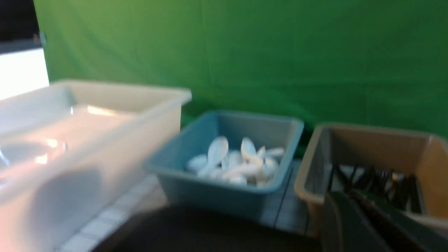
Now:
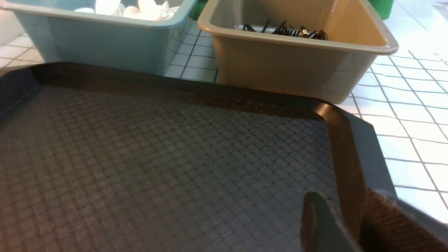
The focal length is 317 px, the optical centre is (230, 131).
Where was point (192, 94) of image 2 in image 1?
[286, 247]
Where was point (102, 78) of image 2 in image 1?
[211, 224]
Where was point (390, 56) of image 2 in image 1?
out of view
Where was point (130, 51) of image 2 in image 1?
[235, 204]
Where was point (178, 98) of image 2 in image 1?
[274, 251]
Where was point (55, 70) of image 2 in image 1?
[176, 214]
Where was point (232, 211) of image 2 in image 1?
out of view
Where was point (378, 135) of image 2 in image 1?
out of view
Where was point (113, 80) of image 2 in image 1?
[220, 226]
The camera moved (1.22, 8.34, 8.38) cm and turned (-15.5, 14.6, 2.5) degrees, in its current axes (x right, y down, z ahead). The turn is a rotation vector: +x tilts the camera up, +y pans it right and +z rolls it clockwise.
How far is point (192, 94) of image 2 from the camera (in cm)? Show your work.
In image 1: (286, 247)
Lens distortion: small
Without the rotation = (286, 247) rotated by (15.5, -14.6, -2.5) degrees = (206, 155)
Shift in y = 155 - 94 = 61 px
Pixels from centre = 155 - 131 = 24 px
Depth = (focal length * move down - pixels from centre * move ahead) / shift = (317 * 8.34 - 24 * 8.38) / 61 = (2643.78 - 201.12) / 61 = 2442.66 / 61 = 40.0 cm
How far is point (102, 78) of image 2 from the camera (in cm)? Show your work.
In image 1: (211, 224)
Lens distortion: small
Without the rotation = (211, 224) rotated by (15.5, -14.6, -2.5) degrees = (131, 140)
Shift in y = 140 - 78 = 62 px
Pixels from centre = 140 - 131 = 9 px
Depth = (focal length * move down - pixels from centre * move ahead) / shift = (317 * 8.34 - 9 * 8.38) / 62 = (2643.78 - 75.42) / 62 = 2568.36 / 62 = 41.4 cm
